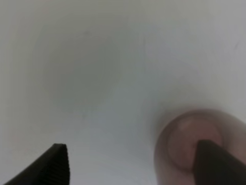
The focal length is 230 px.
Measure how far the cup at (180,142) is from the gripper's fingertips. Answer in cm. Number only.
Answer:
4.5
